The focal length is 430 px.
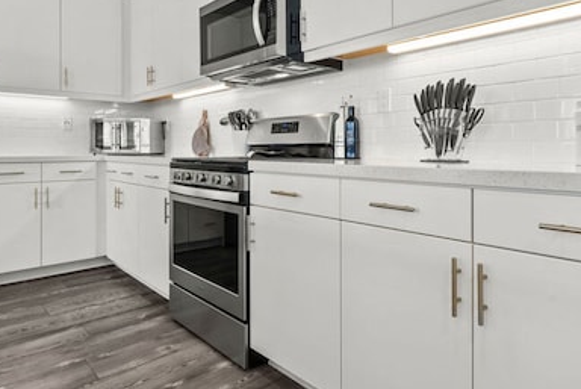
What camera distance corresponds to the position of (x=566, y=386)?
1.04 m

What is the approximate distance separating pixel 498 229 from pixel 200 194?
1525mm

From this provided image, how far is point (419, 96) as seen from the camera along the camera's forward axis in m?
1.86

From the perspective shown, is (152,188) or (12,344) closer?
(12,344)

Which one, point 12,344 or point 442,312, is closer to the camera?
point 442,312

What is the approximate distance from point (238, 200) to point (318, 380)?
2.64ft

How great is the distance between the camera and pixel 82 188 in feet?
11.9

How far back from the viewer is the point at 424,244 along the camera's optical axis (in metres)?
1.30

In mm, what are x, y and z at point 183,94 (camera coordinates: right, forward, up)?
(-854, 3454, 815)

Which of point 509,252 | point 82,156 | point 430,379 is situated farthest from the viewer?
point 82,156

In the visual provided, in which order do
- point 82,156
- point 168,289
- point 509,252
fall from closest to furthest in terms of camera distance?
point 509,252
point 168,289
point 82,156

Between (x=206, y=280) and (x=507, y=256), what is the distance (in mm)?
1551

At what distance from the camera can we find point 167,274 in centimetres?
277

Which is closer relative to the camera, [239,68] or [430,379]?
[430,379]

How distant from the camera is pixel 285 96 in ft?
8.47

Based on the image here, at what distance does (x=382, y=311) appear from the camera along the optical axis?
145cm

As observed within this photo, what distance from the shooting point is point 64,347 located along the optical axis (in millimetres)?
2343

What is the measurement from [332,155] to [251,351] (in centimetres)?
101

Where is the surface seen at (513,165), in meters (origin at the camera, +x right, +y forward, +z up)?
(0.83, 1.59, 0.11)

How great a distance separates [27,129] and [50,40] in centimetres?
82

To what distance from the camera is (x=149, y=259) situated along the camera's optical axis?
3003 mm

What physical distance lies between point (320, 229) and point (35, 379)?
1454mm

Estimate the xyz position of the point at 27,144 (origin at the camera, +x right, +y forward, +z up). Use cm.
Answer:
(-228, 383, 45)
